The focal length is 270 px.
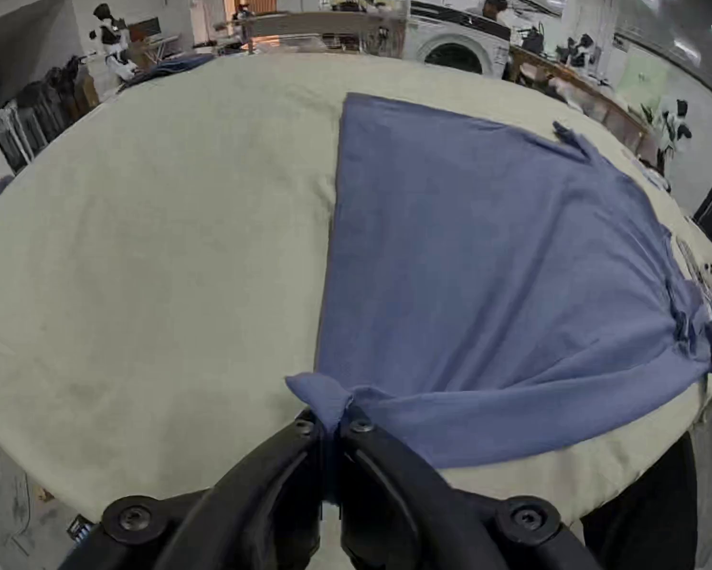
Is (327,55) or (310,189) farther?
(327,55)

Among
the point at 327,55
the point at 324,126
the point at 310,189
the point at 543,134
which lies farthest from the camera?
the point at 327,55

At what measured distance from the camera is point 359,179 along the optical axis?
0.239 meters

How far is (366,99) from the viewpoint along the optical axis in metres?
0.349

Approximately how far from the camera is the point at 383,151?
0.862 feet

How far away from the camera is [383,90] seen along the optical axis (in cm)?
41.7

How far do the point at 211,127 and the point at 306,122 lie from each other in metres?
0.125

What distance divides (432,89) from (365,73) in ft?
0.512

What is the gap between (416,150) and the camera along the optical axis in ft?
0.894

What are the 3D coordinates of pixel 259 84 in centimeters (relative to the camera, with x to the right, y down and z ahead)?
(-17.2, -38.2, 40.1)

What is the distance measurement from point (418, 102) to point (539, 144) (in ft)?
0.709

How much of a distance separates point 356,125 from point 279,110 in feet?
0.385

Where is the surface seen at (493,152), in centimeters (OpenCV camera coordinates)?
(18.3, -17.1, 30.3)

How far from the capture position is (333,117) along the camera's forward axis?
1.025 feet

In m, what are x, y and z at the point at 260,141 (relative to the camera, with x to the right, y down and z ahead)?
(-0.101, -0.160, 0.261)

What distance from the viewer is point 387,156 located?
0.846 feet

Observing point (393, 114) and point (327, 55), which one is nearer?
point (393, 114)

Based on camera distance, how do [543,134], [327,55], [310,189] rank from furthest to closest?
[327,55] → [543,134] → [310,189]

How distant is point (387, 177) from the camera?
242mm

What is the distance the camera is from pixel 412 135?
0.967 ft

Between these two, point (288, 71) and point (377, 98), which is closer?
point (377, 98)

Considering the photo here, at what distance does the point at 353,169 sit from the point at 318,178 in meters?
0.036

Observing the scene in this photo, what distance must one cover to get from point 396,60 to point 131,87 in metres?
0.858
